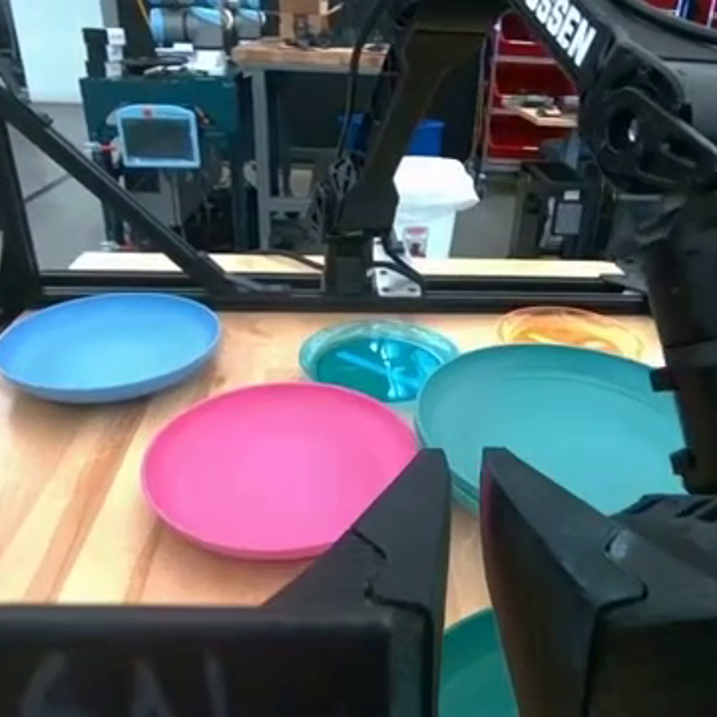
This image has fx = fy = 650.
### In end-effector terms, how much left/right and up/down until the tool tip points at the teal plate seen at (477, 690)? (Unit: mm) Number only. Positive means left and down.
[-28, 207]

### sideways move needed to align with the pink plate seen at (271, 465)? (Unit: mm) Number only. Positive means left.
103

